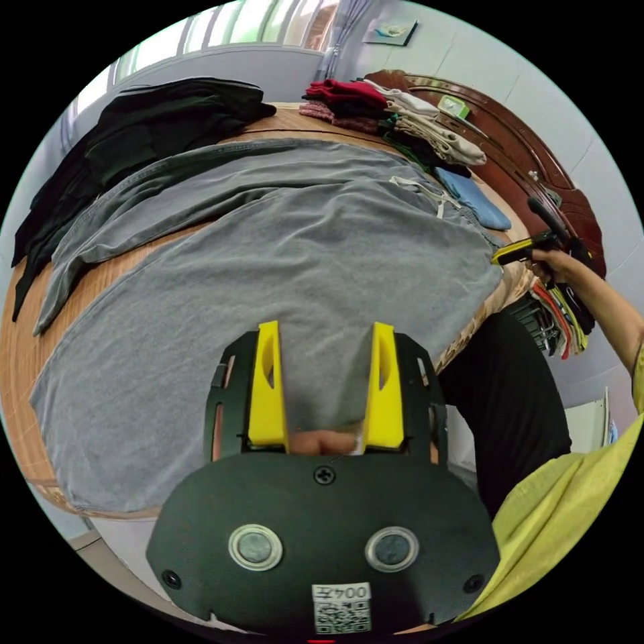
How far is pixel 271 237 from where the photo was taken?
27.5 centimetres

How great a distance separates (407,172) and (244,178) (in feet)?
1.871

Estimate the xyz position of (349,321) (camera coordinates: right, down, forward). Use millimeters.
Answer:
(33, -7, 249)

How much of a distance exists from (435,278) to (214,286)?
1.236ft

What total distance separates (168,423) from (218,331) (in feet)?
0.411

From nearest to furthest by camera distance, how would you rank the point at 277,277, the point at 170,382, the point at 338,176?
the point at 170,382
the point at 277,277
the point at 338,176

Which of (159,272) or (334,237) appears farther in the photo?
(334,237)

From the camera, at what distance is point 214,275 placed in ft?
0.755

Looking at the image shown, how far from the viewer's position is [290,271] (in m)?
0.259

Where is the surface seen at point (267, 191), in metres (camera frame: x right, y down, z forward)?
(-0.112, -0.261, 0.301)

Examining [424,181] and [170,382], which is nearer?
[170,382]

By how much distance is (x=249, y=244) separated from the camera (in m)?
0.262

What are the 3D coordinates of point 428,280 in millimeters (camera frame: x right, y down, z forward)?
(194, -87, 316)

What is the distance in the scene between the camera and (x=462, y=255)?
14.79 inches

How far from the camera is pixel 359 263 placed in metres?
0.295

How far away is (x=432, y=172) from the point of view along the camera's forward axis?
68.7 cm

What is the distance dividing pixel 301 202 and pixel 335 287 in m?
0.193

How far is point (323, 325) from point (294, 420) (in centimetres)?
11.8

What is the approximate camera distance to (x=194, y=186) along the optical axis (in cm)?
30.0

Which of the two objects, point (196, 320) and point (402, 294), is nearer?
point (196, 320)

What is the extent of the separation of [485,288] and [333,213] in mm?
379

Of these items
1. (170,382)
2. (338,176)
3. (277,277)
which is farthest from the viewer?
(338,176)

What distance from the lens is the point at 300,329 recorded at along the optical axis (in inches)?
9.04
